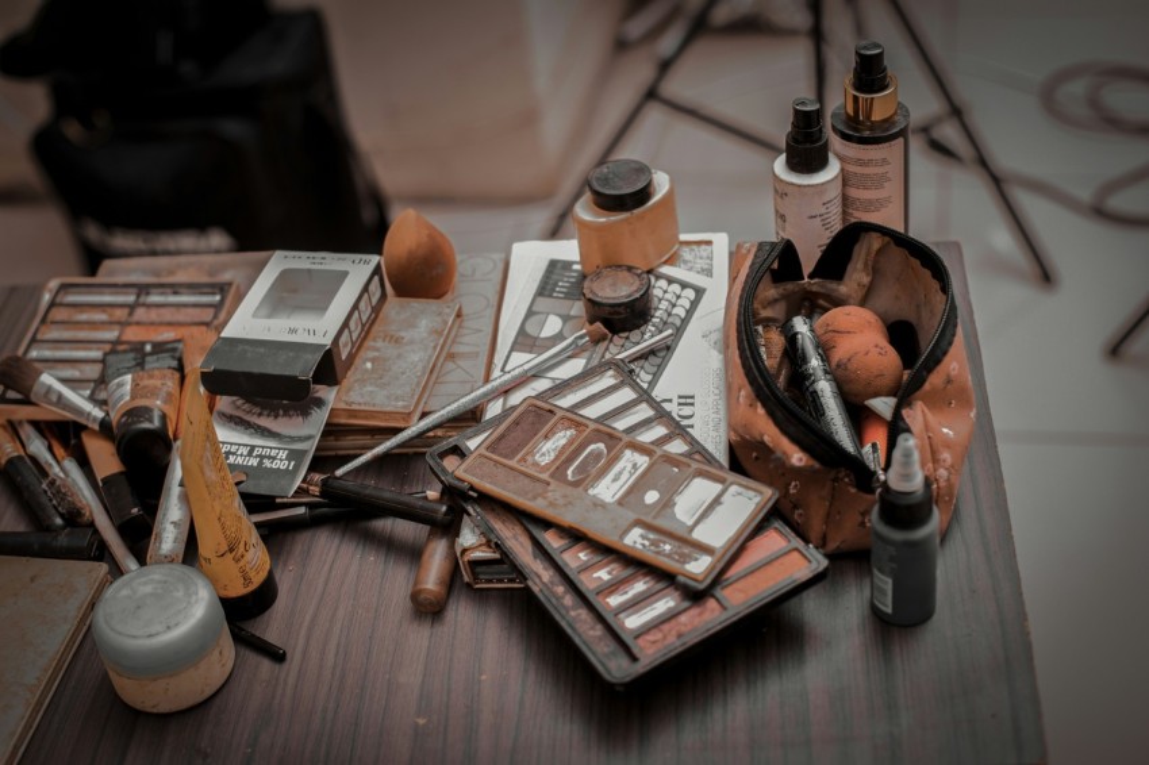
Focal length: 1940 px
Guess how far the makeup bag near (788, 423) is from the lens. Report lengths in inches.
39.2 inches.
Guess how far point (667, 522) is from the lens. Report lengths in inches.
39.3 inches.
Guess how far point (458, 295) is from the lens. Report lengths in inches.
47.5 inches.
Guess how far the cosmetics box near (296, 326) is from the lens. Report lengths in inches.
44.5 inches.
